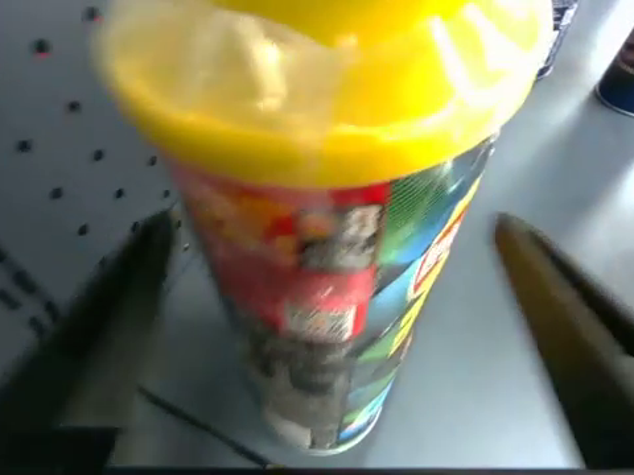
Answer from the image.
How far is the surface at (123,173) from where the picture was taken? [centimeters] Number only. 21.5
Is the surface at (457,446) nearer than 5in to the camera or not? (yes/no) no
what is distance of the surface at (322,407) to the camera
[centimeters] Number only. 15.2
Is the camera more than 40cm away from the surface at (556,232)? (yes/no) no
